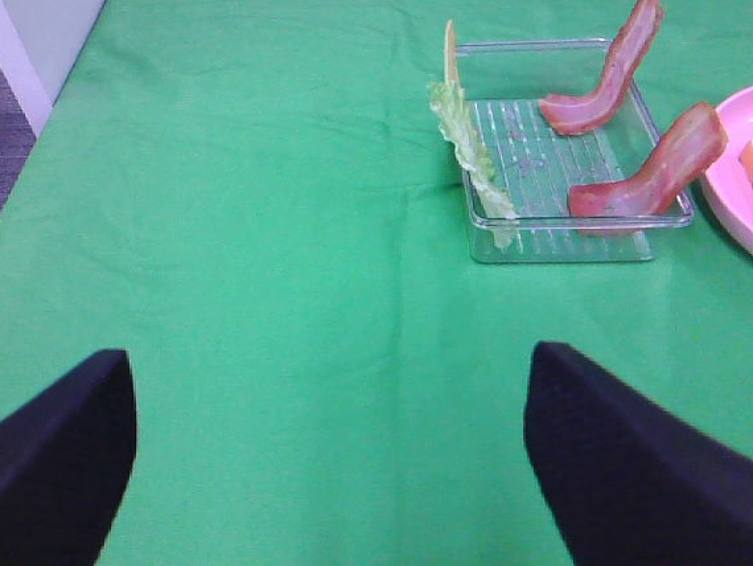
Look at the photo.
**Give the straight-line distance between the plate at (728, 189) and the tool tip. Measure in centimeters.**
Distance from the claw tips to the plate at (728, 189) is estimated at 43.9 centimeters.

